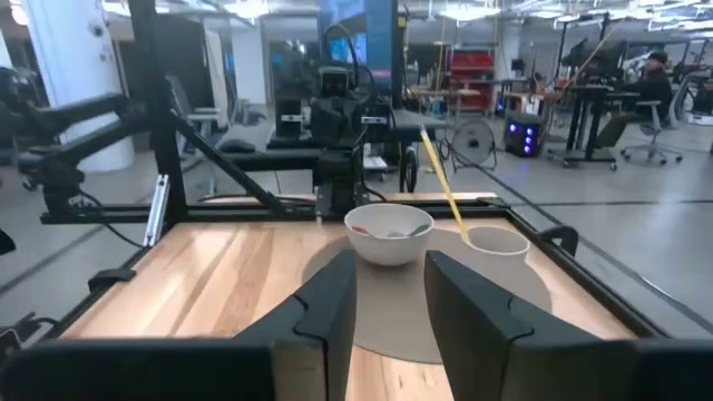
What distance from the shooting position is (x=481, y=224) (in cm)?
79.2

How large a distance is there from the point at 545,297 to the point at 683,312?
7.758ft

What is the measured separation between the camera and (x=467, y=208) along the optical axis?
0.84 metres

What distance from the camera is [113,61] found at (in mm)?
3351

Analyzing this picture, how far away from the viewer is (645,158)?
5.37m

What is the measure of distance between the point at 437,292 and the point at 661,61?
252.23 inches

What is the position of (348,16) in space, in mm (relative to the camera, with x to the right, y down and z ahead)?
(-31, -565, 1097)

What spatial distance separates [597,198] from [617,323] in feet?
13.67

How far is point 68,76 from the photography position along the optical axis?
3.18 m

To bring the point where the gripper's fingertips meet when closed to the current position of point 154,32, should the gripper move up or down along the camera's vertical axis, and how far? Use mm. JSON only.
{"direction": "up", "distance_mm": 325}

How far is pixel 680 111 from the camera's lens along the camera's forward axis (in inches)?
200.05

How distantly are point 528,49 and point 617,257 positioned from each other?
3714mm

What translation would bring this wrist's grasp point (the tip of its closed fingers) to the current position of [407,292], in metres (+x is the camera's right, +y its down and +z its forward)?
(0.062, 0.114, 0.433)

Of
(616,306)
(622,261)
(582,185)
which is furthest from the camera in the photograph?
(582,185)

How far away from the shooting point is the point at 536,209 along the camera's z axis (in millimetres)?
3607

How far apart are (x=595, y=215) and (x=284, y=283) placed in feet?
12.53

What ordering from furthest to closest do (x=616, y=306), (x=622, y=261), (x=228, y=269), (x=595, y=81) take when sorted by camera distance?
(x=595, y=81)
(x=622, y=261)
(x=228, y=269)
(x=616, y=306)

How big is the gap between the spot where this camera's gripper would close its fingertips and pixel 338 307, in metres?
0.04

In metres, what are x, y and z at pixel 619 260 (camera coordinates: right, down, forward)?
(1.951, 0.423, 2.701)

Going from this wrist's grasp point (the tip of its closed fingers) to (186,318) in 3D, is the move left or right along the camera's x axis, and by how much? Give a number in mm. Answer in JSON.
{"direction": "left", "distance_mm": 238}

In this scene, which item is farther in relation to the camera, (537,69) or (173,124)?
(537,69)

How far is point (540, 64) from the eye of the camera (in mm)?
5279

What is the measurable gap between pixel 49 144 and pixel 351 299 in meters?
1.08

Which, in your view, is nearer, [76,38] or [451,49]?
[76,38]

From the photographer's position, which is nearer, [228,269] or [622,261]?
[228,269]

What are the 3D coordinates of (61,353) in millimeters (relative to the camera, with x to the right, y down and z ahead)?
(-30, 15, 36)

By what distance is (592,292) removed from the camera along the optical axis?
21.22 inches
